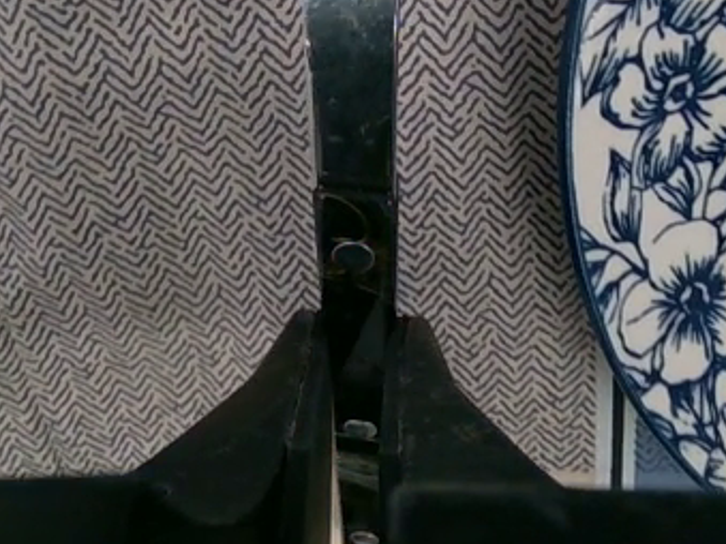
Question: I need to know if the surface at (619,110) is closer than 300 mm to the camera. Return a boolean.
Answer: true

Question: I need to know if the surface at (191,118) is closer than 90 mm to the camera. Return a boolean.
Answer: false

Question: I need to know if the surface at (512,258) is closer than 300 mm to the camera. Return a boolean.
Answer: true

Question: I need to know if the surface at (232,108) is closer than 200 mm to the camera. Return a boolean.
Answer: true

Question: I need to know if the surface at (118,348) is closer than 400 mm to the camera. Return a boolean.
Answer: true

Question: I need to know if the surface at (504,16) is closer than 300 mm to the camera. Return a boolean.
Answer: true

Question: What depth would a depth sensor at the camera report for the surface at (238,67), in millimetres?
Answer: 146 mm

